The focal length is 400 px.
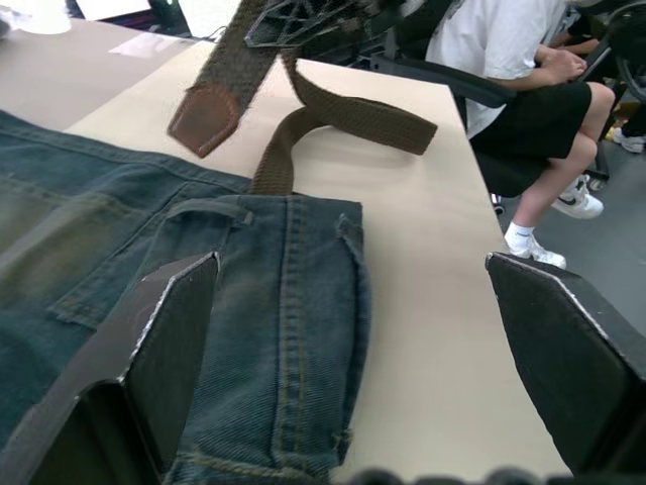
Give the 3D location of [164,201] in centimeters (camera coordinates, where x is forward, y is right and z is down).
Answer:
(28.5, -11.3, -2.8)

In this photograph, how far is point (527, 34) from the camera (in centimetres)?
92.7

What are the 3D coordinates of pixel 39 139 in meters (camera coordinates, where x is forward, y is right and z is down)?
(0.326, -0.233, -0.083)

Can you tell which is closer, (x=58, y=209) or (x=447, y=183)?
(x=58, y=209)

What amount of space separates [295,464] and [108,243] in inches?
6.84

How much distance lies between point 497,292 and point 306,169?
28.7cm

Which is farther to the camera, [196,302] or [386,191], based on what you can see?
[386,191]

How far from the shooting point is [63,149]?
0.322 metres

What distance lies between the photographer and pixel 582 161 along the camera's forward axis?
3.396 feet

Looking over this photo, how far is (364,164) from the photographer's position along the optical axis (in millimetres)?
394

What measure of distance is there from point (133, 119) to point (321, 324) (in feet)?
1.020

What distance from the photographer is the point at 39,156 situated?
0.310m

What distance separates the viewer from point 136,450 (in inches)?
2.46

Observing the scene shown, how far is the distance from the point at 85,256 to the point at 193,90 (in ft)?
0.381

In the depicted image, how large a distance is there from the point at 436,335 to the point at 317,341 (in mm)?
80

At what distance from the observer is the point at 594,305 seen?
6.9 cm

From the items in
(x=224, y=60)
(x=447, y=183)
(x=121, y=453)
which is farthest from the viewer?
(x=447, y=183)

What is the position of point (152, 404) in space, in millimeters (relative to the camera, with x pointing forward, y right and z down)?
(63, -27, 26)

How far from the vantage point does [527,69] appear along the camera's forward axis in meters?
0.967

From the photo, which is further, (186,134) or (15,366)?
(186,134)

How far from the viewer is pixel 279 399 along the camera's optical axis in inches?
6.74

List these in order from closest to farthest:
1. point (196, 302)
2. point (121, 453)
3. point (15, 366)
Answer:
point (121, 453), point (196, 302), point (15, 366)

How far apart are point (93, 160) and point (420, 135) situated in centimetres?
29.0
